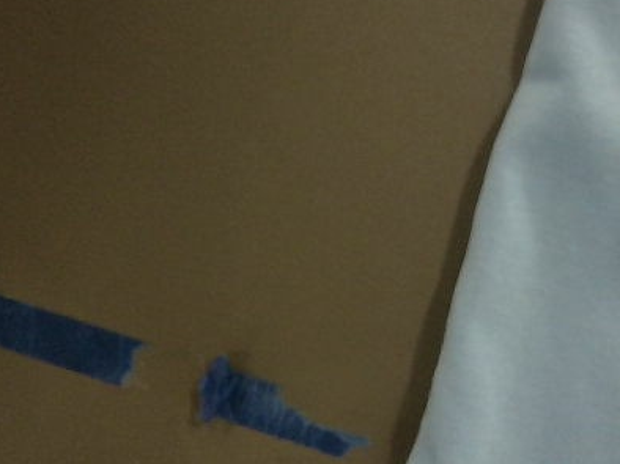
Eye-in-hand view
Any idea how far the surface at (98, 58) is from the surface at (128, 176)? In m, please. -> approximately 0.024 m
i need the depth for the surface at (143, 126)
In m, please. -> approximately 0.148 m
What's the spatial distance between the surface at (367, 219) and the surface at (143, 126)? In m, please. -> approximately 0.048 m
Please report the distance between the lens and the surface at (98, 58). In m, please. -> approximately 0.148 m
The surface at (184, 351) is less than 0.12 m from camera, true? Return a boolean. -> false
